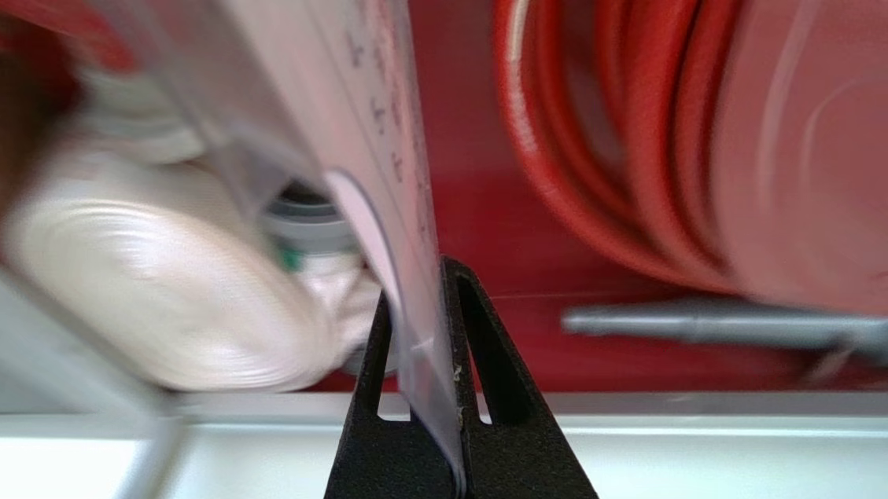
End to end, the white hose spans about 30 cm.
The range from the camera to the white hose is 34 cm.
